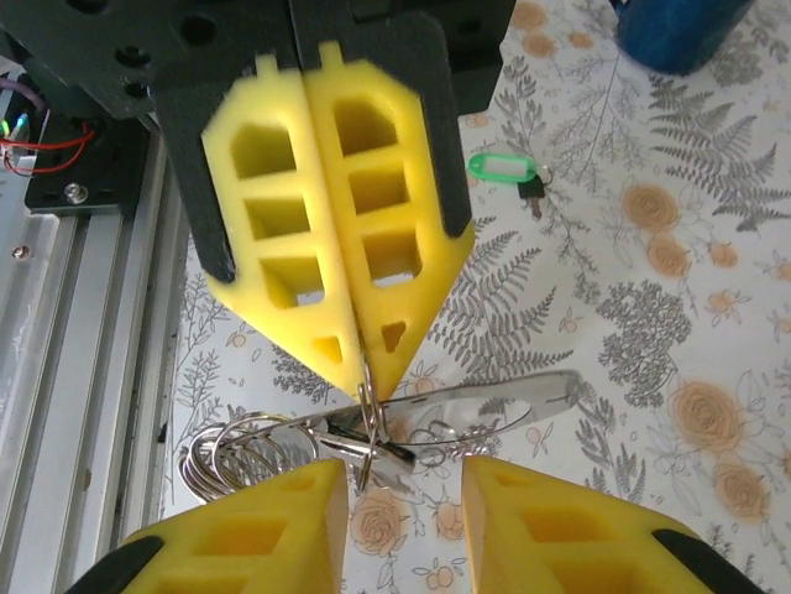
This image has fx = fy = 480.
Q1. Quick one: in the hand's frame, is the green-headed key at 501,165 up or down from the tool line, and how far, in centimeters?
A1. Up 1.0 cm

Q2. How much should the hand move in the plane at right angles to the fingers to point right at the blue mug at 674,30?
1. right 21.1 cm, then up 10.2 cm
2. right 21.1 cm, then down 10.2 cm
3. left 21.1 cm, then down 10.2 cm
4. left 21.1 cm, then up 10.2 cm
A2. 1.

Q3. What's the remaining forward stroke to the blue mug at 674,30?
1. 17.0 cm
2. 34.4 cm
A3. 2.

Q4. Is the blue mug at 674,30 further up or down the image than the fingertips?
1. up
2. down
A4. 1.

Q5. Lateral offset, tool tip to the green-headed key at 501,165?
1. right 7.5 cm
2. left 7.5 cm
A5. 1.

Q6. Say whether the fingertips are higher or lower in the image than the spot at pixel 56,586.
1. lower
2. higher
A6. 2.

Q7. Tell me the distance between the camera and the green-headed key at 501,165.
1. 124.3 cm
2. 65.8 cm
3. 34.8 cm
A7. 3.

